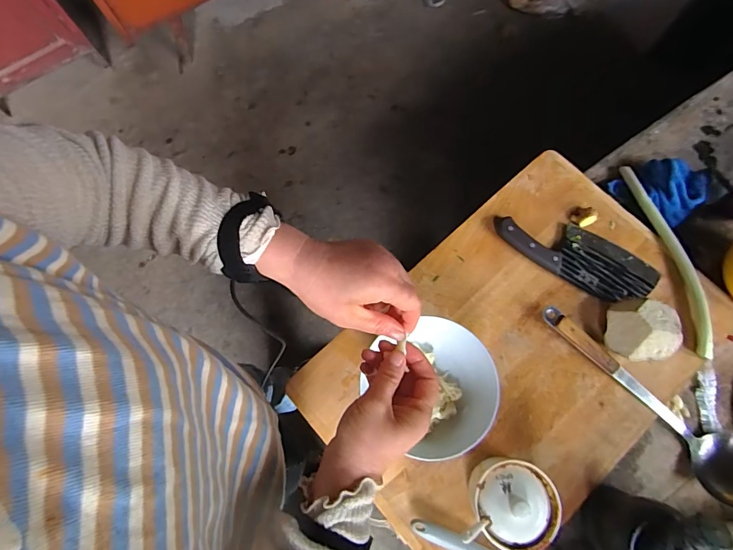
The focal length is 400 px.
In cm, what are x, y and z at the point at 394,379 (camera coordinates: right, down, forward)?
(2.5, 9.2, 35.3)

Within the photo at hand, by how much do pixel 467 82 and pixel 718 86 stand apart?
91.6 cm

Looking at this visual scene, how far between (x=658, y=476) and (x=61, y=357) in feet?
2.308

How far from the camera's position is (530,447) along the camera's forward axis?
21.28 inches

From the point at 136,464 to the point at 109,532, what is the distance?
30mm

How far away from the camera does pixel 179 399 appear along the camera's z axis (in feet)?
0.824

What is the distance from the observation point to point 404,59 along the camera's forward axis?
157.0cm

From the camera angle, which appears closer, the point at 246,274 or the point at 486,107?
the point at 246,274

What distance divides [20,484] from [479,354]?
1.473 feet

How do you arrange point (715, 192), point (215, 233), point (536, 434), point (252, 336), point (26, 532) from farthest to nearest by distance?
point (252, 336) → point (715, 192) → point (536, 434) → point (215, 233) → point (26, 532)

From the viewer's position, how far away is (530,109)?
4.584 ft

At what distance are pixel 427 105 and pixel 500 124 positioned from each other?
27.8 centimetres

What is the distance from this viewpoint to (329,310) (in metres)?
0.343

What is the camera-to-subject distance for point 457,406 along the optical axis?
54.0 centimetres

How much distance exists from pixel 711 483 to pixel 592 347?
22.5 centimetres

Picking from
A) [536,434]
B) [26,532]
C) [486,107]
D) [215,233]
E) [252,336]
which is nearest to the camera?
[26,532]

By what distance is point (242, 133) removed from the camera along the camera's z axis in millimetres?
1510

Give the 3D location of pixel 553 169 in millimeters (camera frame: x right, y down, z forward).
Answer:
(309, -175, 660)

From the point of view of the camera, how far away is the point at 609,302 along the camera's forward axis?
0.590 m

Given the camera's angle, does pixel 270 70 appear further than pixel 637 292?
Yes

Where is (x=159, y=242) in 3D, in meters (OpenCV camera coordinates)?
(-0.176, -0.028, 0.340)

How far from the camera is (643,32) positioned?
4.431 ft

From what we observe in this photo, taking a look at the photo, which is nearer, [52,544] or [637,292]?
[52,544]
